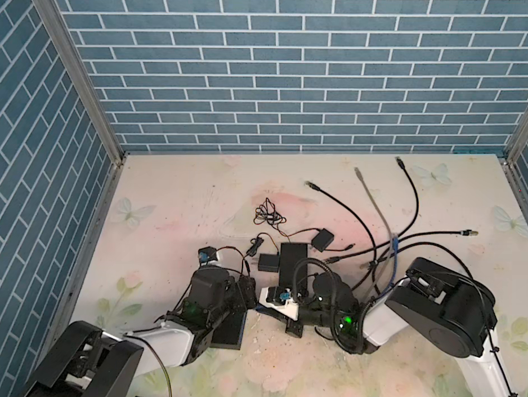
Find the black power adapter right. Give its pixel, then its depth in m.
(324, 237), 1.036 m
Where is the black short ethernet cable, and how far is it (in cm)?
(311, 185), 115.9 cm
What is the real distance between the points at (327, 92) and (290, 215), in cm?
34.3
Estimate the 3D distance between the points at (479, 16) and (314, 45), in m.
0.39
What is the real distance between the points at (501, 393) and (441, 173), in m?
0.70
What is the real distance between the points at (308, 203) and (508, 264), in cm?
52.2
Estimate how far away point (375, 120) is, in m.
1.18
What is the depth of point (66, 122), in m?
1.02
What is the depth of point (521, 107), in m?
1.15
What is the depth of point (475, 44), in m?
1.01
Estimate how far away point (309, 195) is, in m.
1.15
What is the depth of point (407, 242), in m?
1.04
